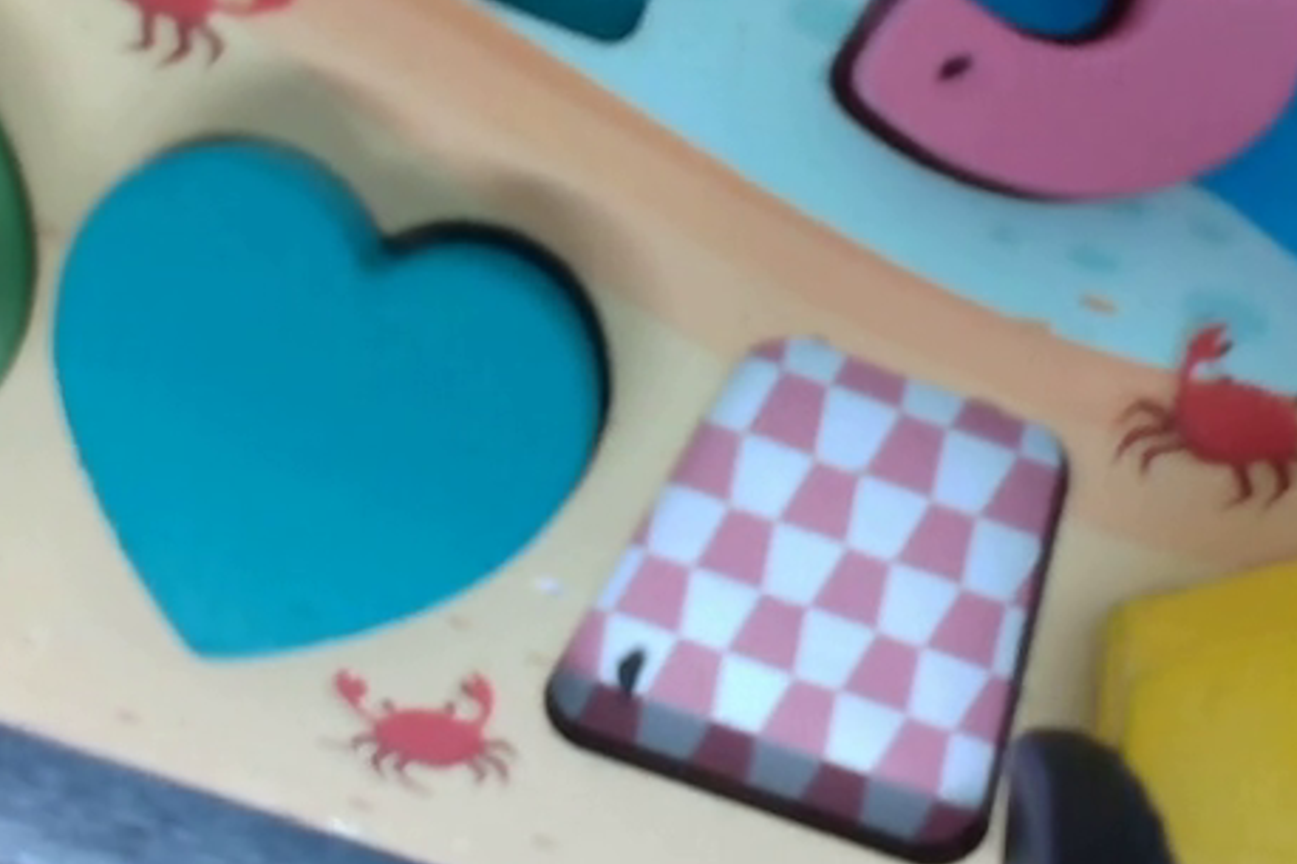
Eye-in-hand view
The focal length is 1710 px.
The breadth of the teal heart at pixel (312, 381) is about 27 mm.
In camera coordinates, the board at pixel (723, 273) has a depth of 94 mm.
